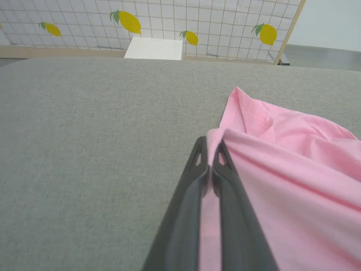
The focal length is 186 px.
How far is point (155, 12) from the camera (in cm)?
66.7
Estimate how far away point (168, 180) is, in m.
0.213
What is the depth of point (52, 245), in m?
0.170
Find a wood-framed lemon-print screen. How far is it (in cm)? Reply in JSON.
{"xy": [188, 23], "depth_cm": 69.9}
